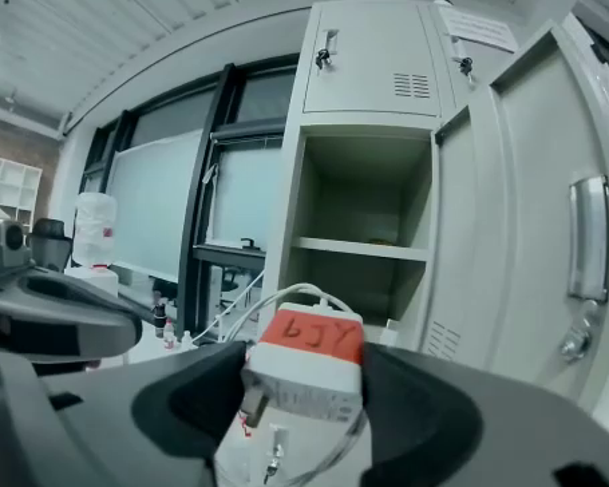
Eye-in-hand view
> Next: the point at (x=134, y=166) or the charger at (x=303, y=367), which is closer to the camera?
Looks like the charger at (x=303, y=367).
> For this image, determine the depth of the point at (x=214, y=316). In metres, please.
It's about 1.421m away.
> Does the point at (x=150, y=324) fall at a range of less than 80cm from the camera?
No
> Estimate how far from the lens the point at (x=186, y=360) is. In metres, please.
Looks like 0.058m.
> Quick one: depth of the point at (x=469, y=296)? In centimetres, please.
19.9cm from the camera.
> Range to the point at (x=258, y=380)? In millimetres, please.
Somewhere near 77mm.
